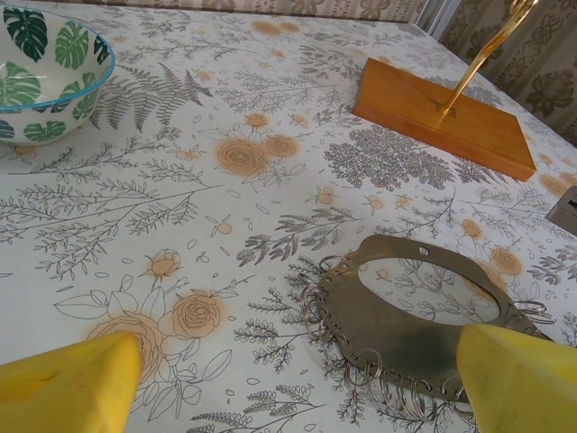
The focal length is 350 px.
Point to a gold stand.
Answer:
(469, 80)

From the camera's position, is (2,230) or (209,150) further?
(209,150)

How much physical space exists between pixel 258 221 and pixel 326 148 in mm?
119

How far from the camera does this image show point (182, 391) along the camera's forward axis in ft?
0.57

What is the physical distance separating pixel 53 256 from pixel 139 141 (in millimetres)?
113

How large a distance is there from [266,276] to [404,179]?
0.18 metres

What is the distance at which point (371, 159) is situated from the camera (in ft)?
1.12

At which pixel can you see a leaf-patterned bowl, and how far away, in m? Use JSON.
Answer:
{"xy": [41, 126], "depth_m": 0.214}

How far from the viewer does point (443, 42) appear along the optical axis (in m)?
0.68

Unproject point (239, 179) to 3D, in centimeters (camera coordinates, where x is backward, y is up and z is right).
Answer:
(-27.8, 3.0, -4.1)

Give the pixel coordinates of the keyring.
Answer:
[383,335]

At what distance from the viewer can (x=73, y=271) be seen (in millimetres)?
198

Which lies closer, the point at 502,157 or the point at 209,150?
the point at 209,150

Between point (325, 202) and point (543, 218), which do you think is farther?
point (543, 218)

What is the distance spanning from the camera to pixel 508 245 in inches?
12.36

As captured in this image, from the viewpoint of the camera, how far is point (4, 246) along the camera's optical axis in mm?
196

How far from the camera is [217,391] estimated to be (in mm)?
179

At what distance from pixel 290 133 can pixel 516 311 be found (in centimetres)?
23.9

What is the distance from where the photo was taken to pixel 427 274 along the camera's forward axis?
267 mm

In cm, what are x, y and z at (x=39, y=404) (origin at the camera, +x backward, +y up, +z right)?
(-6.1, -3.3, -4.4)
